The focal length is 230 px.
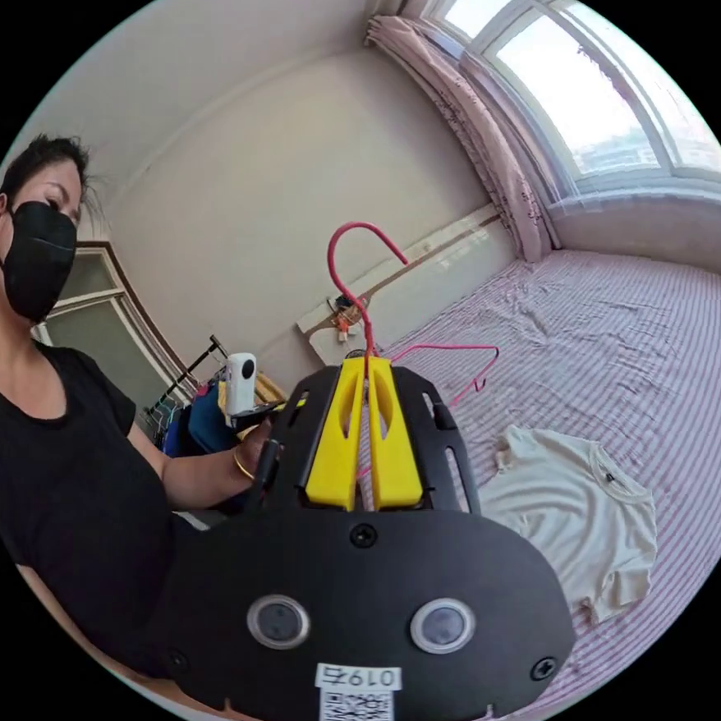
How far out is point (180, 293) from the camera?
58.29 inches

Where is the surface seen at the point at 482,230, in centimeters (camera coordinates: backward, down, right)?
(-155.7, -107.2, 100.7)

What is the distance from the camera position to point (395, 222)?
1.534 meters

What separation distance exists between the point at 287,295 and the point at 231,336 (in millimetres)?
567

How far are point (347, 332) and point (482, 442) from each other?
1.188 m

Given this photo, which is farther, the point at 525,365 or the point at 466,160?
the point at 466,160

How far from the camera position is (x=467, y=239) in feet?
5.154

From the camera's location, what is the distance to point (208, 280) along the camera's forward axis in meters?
1.489

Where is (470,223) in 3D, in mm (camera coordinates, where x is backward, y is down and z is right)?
(-1567, -1127, 911)

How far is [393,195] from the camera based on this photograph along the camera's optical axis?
4.792 ft

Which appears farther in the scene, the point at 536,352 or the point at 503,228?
the point at 503,228

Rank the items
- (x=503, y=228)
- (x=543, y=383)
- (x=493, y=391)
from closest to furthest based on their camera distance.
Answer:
(x=543, y=383), (x=493, y=391), (x=503, y=228)

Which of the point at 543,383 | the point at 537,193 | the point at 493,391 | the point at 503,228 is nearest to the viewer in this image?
the point at 543,383

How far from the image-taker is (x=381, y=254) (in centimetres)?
160.6

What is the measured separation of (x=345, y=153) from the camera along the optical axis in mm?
1300

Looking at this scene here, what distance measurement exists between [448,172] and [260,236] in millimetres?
1594

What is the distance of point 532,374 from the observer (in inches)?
31.02

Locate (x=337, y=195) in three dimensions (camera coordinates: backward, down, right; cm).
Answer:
(-142.1, -120.0, -17.0)

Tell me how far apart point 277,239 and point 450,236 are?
1.326m

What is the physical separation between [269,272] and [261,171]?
0.804 metres

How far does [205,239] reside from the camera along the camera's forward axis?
137.9 centimetres

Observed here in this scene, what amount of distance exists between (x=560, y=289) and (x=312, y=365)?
1.814 metres

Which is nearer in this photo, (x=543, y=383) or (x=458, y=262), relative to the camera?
(x=543, y=383)
